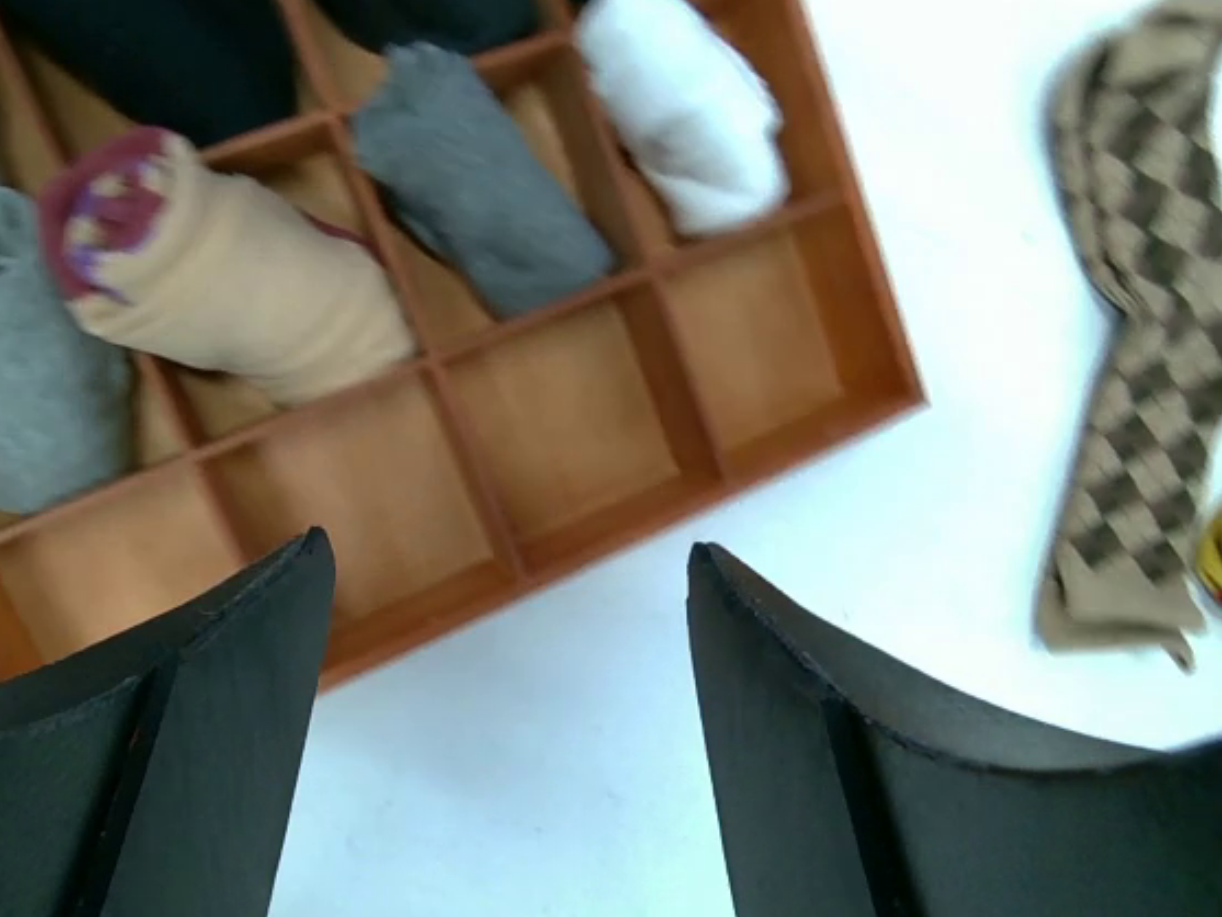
[request] If the argyle sock at (x=1133, y=159) and the grey sock at (x=446, y=152) swapped places, on which side of the grey sock at (x=446, y=152) would the argyle sock at (x=1133, y=159) then be in the image, right or left?
[reply] Left.
[request] If a divider were set up midway between the grey sock at (x=446, y=152) and the argyle sock at (x=1133, y=159), which compartment would the grey sock at (x=446, y=152) end up in, from the camera's view: right or left?
[reply] Left.
[request] If the grey sock at (x=446, y=152) and the argyle sock at (x=1133, y=159) swapped places, would the grey sock at (x=446, y=152) end up closer to the camera than it is now?
[reply] No.
